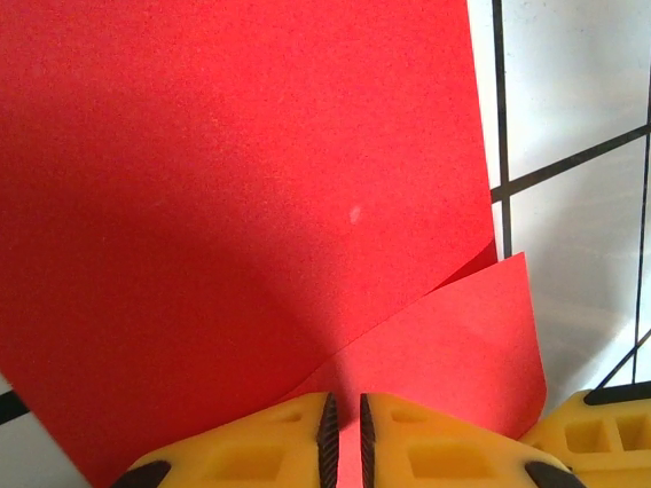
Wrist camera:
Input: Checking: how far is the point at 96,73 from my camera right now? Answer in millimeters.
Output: About 60 millimeters.
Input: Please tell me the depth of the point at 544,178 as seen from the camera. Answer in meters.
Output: About 0.132 meters.
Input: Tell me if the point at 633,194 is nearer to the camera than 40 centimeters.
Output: Yes.
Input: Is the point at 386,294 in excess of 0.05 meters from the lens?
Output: Yes.
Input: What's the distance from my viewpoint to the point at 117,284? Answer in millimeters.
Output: About 66 millimeters.
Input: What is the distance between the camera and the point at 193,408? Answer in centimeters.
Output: About 7.6 centimeters.
